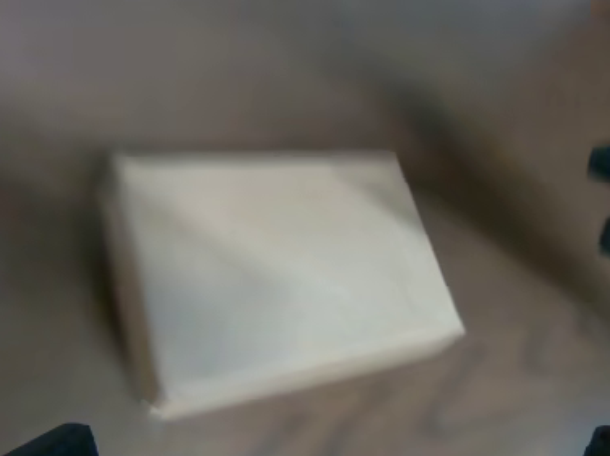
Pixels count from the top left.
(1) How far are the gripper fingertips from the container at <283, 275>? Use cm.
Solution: 22.0 centimetres
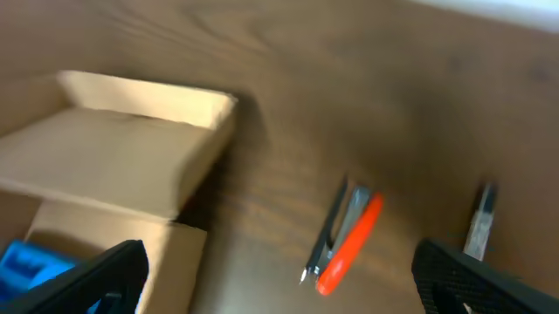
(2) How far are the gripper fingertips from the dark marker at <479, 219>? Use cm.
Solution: 25.4 centimetres
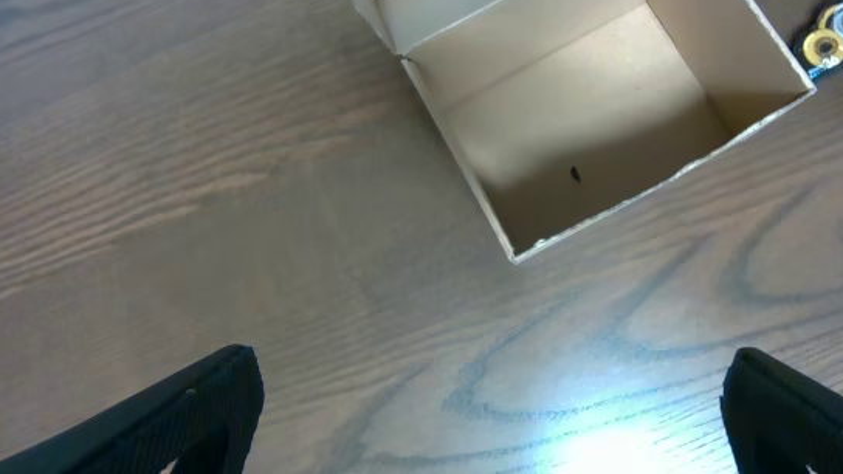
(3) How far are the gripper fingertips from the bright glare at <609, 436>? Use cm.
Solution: 29.2 centimetres
